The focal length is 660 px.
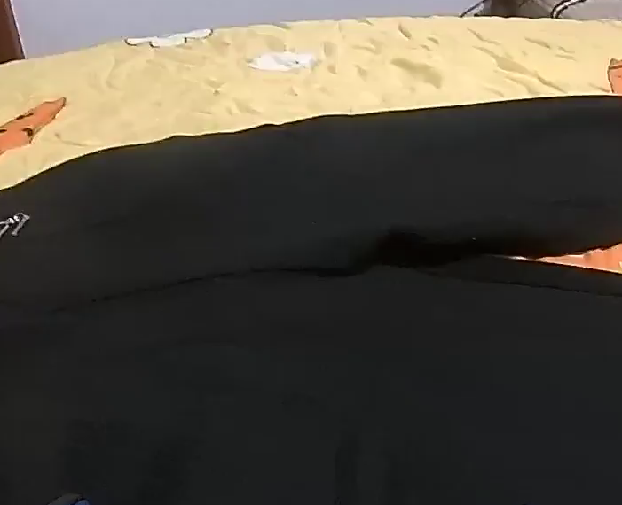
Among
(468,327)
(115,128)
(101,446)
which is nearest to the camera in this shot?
(101,446)

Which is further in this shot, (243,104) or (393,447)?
(243,104)

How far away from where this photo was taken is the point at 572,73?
548mm

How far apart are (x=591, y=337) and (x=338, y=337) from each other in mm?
99

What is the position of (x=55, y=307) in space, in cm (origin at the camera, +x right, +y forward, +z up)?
(-11.9, 29.2, -2.3)

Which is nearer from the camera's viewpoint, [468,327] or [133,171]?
[468,327]

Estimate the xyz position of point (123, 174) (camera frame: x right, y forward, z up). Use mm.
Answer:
(-115, 398, 50)

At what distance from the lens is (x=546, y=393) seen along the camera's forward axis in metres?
0.219

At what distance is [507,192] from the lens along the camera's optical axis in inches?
13.35

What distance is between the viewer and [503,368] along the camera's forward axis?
231 millimetres

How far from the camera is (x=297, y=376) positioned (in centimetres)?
24.1

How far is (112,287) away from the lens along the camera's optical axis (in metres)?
0.299

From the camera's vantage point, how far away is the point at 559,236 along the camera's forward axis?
313 mm

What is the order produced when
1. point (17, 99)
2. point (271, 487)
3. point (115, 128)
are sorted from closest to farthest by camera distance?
point (271, 487)
point (115, 128)
point (17, 99)

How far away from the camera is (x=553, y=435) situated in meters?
0.203

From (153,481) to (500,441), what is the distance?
0.384 ft

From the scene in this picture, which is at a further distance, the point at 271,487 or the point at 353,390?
the point at 353,390

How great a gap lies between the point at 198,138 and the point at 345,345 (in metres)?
0.234

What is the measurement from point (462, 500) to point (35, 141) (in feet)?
1.466

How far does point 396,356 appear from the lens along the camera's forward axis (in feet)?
0.795

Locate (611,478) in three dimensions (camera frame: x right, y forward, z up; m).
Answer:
(0.095, 0.185, -0.069)

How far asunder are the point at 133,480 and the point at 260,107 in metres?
0.358

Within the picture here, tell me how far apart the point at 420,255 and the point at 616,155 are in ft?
0.558
